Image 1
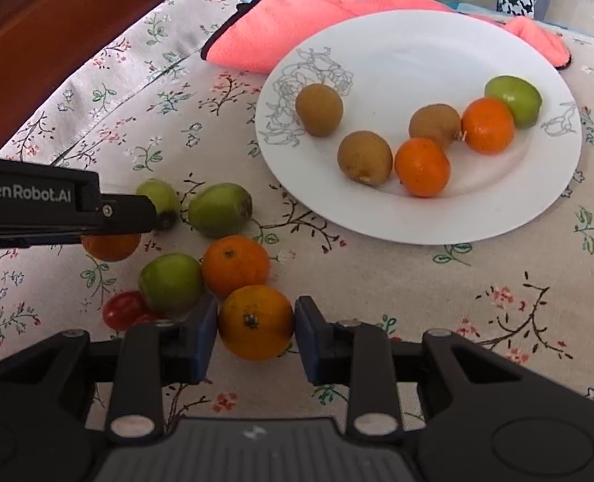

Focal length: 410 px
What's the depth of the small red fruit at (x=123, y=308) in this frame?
19.3 cm

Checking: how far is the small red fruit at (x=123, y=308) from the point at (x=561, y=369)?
20.9 cm

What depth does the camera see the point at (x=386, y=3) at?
29.6 cm

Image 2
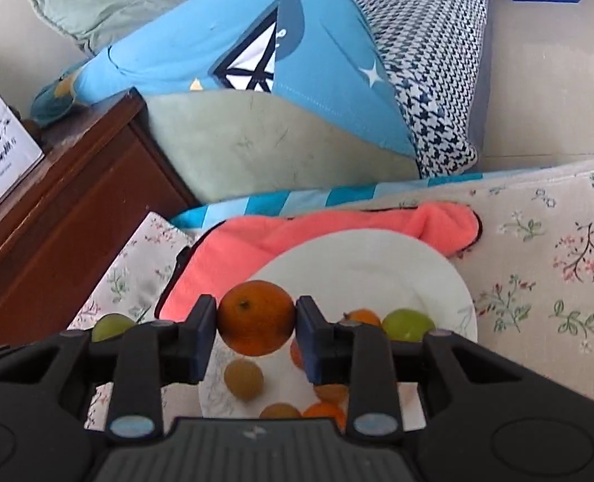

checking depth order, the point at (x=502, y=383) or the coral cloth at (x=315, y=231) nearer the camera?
the point at (x=502, y=383)

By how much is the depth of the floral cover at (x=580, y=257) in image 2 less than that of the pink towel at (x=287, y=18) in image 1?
5.1 cm

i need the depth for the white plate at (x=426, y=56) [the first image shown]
26.3 cm

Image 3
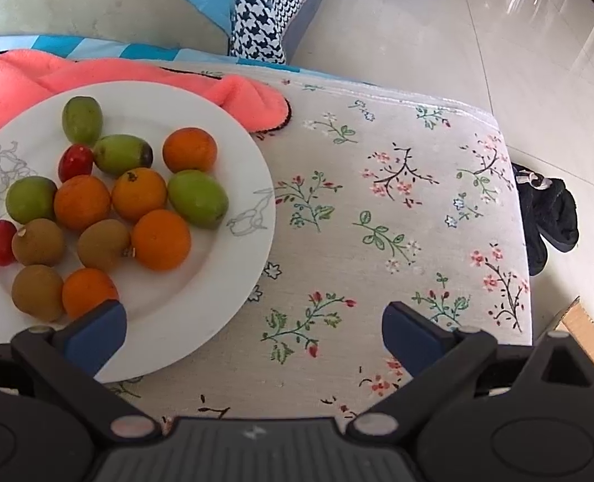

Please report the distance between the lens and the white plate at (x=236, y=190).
23.5 cm

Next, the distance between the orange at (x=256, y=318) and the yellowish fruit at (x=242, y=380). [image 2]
16.4 cm

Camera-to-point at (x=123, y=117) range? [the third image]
25.2 cm

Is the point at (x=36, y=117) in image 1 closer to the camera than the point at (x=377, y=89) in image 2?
yes

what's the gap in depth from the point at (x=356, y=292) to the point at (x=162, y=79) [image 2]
11.7 cm

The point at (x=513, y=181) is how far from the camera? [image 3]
31.2 cm

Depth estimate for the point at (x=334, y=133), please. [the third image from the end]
24.0 cm

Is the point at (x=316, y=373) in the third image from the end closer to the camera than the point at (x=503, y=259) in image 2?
yes

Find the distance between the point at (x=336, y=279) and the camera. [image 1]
19.5 cm

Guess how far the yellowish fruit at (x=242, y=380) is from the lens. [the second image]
27.7 cm

